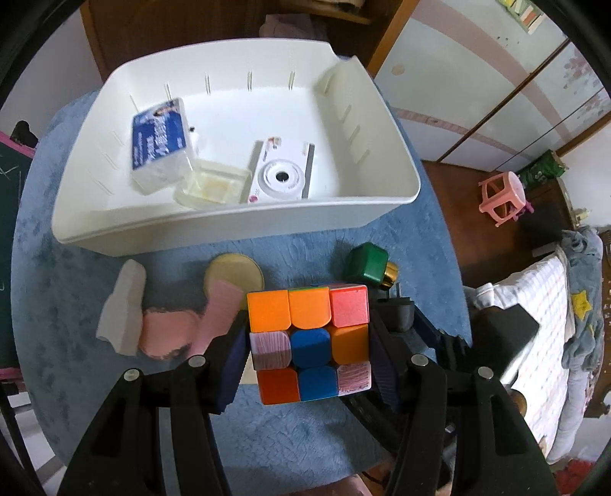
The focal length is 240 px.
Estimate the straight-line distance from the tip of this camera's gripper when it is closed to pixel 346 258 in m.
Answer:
0.12

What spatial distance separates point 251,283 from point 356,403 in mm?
126

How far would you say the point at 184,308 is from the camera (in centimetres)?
18.9

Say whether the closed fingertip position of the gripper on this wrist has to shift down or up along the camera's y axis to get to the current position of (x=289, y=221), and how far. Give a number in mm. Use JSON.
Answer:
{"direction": "up", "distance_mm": 61}

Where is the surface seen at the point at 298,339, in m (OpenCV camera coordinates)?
(-0.003, 0.037, 0.098)

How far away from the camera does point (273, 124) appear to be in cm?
25.8

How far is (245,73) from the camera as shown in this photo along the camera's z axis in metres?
0.24

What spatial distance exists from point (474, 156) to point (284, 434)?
1.74 m

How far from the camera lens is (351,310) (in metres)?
0.10

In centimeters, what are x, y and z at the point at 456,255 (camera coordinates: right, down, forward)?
(83.6, 0.3, 111.2)

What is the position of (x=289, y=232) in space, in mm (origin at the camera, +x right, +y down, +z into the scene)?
(-16, -21, 219)

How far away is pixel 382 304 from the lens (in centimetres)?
20.8

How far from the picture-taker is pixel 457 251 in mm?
1120

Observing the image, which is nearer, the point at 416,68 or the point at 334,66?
the point at 334,66

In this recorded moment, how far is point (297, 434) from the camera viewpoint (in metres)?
0.18

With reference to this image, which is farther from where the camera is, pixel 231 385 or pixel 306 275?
pixel 306 275

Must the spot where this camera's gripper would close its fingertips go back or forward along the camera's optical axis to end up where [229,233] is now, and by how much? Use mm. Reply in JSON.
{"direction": "forward", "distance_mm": 57}

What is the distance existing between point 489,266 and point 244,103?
158.3cm

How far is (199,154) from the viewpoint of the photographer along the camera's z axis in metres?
0.23

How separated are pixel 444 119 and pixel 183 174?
3.769ft

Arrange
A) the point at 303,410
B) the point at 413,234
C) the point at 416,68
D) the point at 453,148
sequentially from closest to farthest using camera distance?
1. the point at 303,410
2. the point at 413,234
3. the point at 416,68
4. the point at 453,148

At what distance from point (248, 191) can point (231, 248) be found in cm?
6.2

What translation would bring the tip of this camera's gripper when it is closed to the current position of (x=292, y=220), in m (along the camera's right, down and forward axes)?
(-0.011, -0.062, 0.051)

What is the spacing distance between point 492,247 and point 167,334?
68.52 inches

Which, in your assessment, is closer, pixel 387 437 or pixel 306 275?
pixel 387 437

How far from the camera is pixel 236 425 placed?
0.564ft

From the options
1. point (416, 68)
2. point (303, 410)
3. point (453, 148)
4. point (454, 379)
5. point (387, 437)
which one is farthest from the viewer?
point (453, 148)
